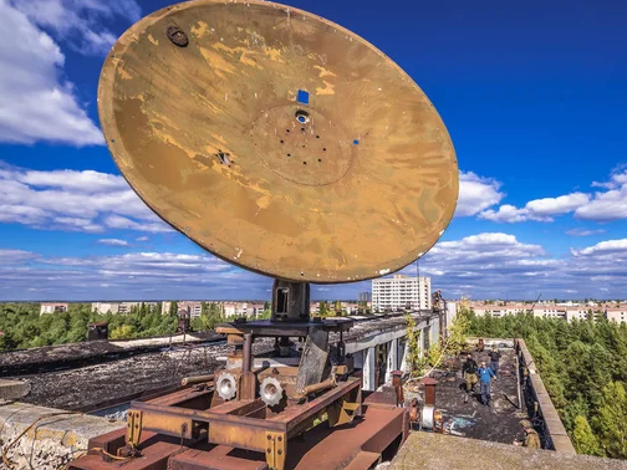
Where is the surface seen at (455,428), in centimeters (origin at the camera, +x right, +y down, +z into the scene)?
(494, 670, 1391)

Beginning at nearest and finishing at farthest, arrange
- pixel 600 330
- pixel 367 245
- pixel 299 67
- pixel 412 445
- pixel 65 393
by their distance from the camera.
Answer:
pixel 412 445, pixel 367 245, pixel 299 67, pixel 65 393, pixel 600 330

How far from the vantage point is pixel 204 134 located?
4237 millimetres

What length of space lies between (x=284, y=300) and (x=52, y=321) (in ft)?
217

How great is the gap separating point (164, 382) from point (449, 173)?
7.41 m

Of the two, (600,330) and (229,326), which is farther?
(600,330)

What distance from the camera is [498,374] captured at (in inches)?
935

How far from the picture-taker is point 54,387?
7821 mm

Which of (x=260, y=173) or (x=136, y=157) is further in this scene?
(x=260, y=173)

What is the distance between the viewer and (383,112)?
225 inches

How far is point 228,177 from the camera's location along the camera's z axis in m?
4.01

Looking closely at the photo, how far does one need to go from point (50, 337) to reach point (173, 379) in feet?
164

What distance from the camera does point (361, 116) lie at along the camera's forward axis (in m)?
5.61

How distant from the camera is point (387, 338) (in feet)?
76.9

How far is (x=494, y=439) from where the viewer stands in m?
12.9

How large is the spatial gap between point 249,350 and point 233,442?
3.30 feet

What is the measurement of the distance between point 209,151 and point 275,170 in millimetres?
724

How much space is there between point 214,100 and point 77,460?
12.1 feet

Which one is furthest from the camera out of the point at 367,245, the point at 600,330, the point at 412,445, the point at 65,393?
the point at 600,330

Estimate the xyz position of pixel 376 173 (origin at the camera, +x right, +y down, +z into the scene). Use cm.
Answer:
(79, -77, 507)

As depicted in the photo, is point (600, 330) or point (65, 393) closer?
point (65, 393)

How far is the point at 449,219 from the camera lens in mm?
4766

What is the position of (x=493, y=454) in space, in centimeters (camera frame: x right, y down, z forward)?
(147, 180, 329)
